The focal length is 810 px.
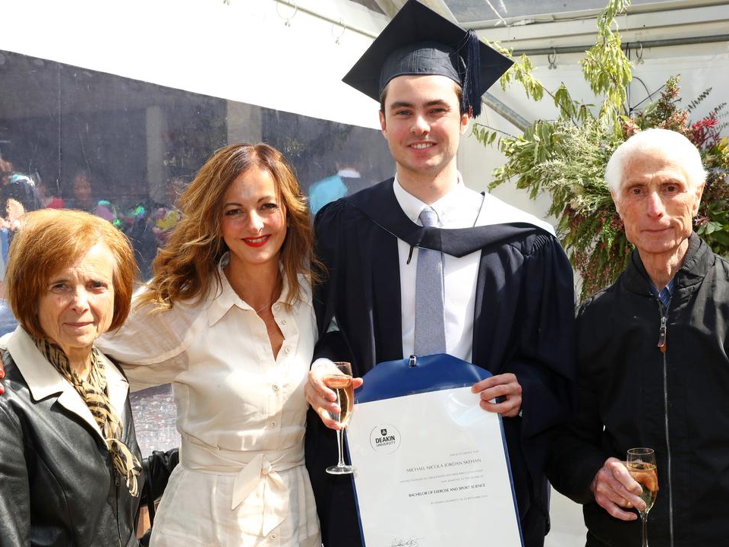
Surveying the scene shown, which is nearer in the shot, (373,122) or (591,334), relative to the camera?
(591,334)

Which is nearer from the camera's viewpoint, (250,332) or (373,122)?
(250,332)

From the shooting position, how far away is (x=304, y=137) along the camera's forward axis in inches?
180

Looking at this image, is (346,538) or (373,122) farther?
(373,122)

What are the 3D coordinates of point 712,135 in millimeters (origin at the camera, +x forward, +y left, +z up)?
(4551, -1966, 778)

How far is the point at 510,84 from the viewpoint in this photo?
5.51 metres

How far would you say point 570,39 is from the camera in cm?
537

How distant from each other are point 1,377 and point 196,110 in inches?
83.1

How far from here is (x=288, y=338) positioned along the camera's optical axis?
102 inches

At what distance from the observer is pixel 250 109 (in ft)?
13.6

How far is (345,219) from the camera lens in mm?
2852

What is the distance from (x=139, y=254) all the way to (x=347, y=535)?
1.69m

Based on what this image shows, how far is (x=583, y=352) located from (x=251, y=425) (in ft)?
3.46

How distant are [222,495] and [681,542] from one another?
1345 mm

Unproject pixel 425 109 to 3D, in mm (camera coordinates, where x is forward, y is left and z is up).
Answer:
(2736, -206, 551)

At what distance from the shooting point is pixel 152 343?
8.31 feet

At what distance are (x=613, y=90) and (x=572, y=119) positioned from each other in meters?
0.49

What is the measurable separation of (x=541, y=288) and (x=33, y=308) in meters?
1.54

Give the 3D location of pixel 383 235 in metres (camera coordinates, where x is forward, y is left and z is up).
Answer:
(2.77, -0.06, 0.13)

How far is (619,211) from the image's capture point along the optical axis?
2.52 m

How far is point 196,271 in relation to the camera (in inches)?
103

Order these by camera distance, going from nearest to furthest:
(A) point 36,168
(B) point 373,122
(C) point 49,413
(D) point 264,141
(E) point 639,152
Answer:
1. (C) point 49,413
2. (E) point 639,152
3. (A) point 36,168
4. (D) point 264,141
5. (B) point 373,122

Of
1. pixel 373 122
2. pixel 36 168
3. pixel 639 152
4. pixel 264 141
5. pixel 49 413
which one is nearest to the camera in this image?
pixel 49 413
